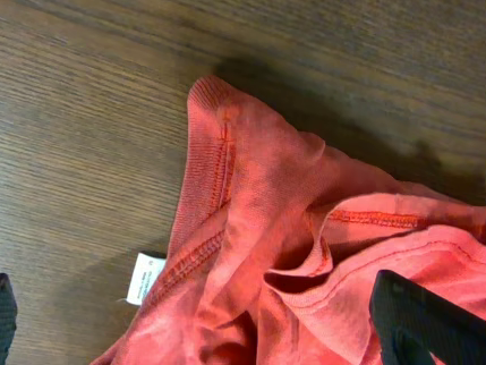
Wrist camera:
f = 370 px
Query: How far to go forward till I'm level with the white label?
A. 0.081 metres
B. 0.050 metres
Result: A. 0.081 metres
Query: Looking at the image, does the whole T-shirt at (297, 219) sit to the right of the end effector?
A. Yes
B. No
Result: A. Yes
Query: Along the gripper's forward direction, how far do the fingertips have left to the whole T-shirt?
A. 0.054 metres
B. 0.027 metres
C. 0.105 metres
Result: A. 0.054 metres
Query: How far must the arm move sideways so the gripper is aligned with the white label?
A. left: 0.023 metres
B. right: 0.023 metres
Result: A. left: 0.023 metres
